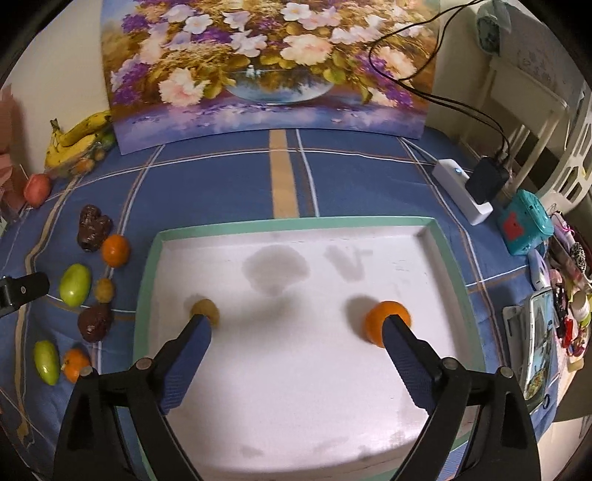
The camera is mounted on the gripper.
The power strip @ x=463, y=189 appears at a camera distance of 10 in.
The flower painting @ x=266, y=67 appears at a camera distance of 10 in.
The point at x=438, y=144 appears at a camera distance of 15 in.
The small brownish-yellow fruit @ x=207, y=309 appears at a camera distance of 6 in.
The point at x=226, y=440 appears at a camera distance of 5 in.
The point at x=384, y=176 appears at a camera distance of 11 in.
